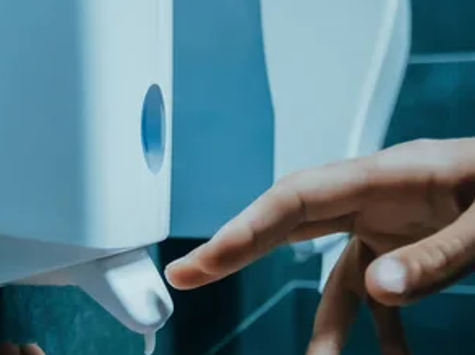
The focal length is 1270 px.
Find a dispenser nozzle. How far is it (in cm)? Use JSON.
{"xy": [124, 289], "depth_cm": 51.8}
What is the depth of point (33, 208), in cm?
47.7
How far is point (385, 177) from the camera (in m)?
0.532
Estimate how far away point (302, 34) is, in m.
0.774
